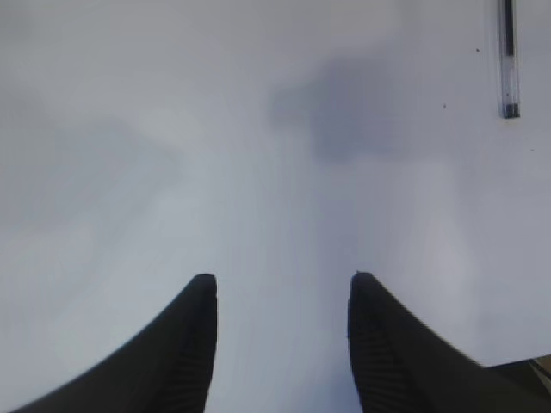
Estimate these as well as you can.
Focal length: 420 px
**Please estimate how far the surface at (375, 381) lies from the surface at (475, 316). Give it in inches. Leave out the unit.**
8.6

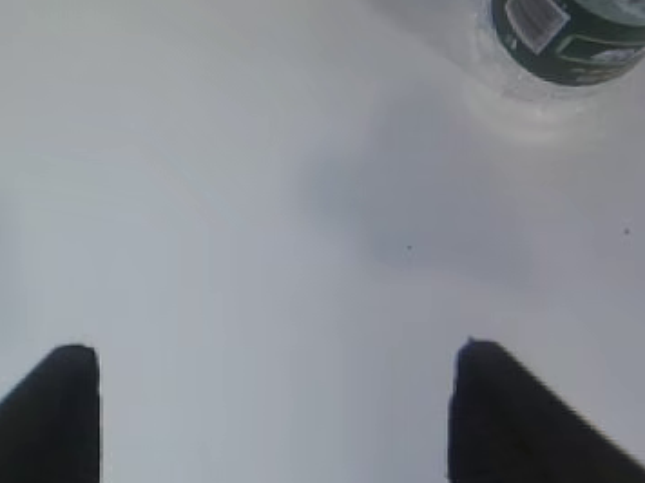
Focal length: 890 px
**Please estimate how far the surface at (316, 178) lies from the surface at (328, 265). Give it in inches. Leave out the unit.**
1.3

